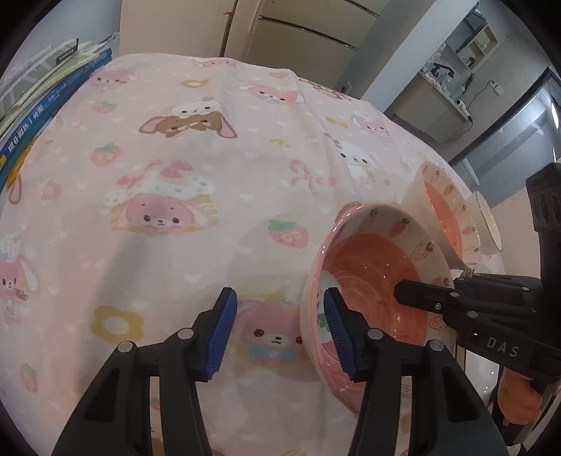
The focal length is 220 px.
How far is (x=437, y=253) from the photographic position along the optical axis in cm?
12.3

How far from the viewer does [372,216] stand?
0.119 metres

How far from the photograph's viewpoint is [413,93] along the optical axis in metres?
1.034

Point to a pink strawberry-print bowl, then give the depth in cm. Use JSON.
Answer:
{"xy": [368, 281], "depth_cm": 15.1}

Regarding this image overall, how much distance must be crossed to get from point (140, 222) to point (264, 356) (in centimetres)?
11.7

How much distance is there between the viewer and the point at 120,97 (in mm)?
155

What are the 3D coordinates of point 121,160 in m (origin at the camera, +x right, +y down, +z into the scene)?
(-0.129, -0.062, 0.132)

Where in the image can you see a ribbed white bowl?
(487, 225)

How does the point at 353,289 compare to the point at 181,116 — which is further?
the point at 181,116

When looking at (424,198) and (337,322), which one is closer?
(337,322)

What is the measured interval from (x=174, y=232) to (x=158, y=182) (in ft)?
0.135

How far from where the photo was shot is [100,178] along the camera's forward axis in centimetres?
12.0

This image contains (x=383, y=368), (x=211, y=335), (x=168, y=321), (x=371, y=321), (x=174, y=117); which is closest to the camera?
(x=383, y=368)

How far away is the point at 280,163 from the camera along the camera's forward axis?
183 mm

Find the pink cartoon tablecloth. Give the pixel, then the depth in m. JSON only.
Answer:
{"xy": [175, 210], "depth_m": 0.134}

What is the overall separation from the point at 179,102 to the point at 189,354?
22.6 cm

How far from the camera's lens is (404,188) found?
243 millimetres

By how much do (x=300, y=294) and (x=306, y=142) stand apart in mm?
149

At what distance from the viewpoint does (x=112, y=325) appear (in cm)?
9.1

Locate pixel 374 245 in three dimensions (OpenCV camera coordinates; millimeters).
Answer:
(65, 6, 139)
